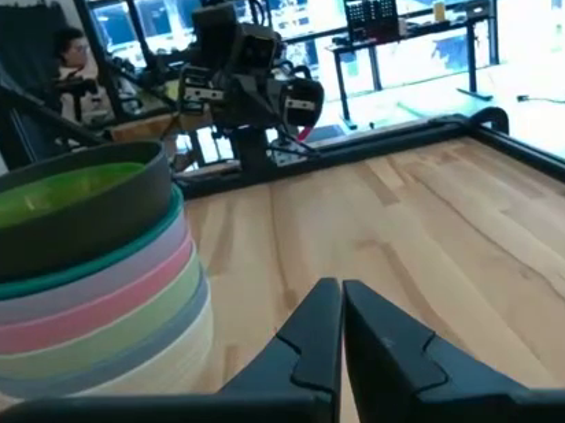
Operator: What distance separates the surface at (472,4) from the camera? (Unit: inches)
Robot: I'd estimate 164.7 in.
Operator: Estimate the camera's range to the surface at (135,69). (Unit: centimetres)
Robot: 226.6 cm or so.
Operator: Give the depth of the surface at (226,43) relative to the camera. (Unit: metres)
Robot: I'd say 0.570 m.
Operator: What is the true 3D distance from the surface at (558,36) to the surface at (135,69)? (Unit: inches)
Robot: I get 158.4 in.
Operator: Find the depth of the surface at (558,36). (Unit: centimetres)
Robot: Roughly 419.1 cm.
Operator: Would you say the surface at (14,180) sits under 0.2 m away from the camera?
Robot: no
